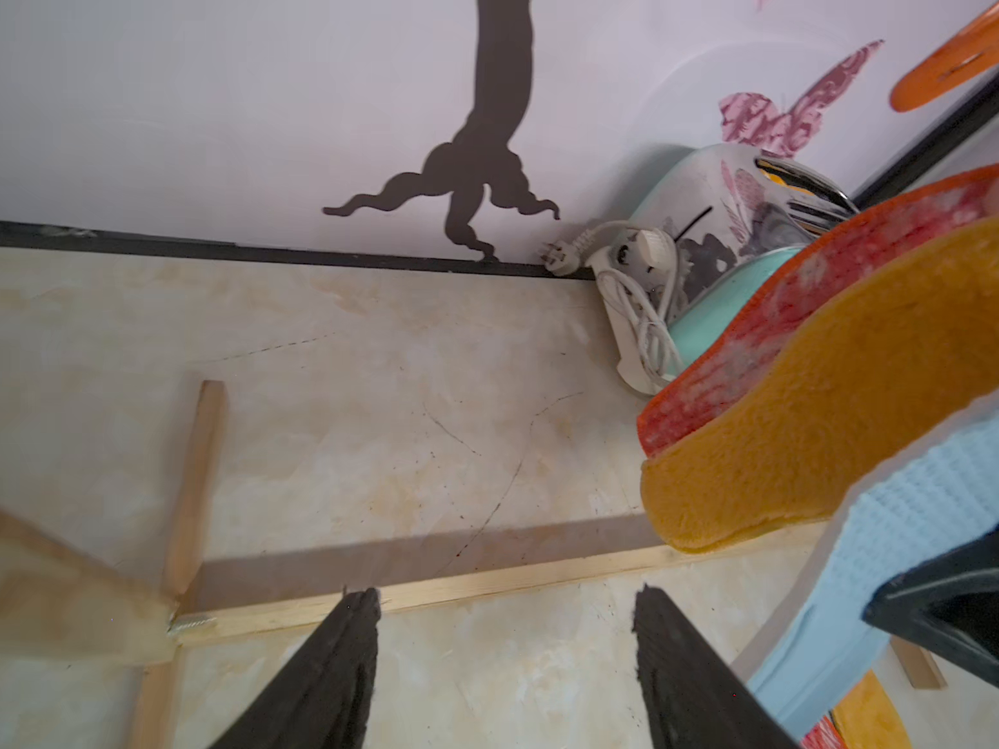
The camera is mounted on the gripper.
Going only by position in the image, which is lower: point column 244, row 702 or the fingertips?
point column 244, row 702
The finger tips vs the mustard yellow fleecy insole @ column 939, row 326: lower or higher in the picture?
lower
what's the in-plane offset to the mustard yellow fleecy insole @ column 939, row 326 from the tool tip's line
right 133 millimetres; up 40 millimetres
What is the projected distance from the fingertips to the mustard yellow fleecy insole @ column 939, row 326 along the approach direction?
59 millimetres
